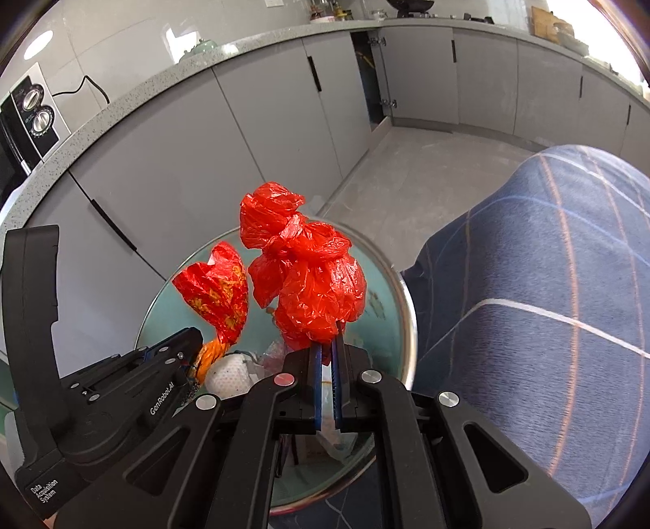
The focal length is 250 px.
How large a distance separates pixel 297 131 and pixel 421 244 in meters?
0.598

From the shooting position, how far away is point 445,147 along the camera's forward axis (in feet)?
4.026

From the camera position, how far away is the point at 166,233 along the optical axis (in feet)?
1.578

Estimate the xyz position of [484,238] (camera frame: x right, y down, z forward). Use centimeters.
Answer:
(10.8, -1.9, 14.1)

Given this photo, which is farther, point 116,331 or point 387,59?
point 387,59

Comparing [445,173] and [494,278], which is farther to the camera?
[445,173]

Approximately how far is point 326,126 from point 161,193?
0.671m

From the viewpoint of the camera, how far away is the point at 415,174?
44.59 inches

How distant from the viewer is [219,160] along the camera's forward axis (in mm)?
542

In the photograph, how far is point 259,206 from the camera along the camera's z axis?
12.1 cm

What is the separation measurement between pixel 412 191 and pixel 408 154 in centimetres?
34.7

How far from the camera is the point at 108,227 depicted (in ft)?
1.162

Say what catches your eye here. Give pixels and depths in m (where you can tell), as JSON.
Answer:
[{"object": "blue plaid cushioned seat", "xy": [548, 305]}, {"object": "speckled counter", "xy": [162, 77]}, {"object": "microwave", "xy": [28, 114]}, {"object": "knotted red plastic bag", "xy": [312, 277], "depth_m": 0.113}]

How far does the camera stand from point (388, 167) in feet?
3.979

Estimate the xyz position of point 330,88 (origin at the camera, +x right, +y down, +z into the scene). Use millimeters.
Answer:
(38, -702, 803)

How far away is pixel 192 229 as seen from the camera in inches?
21.26

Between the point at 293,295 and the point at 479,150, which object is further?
the point at 479,150

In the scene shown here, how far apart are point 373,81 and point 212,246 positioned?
1644mm
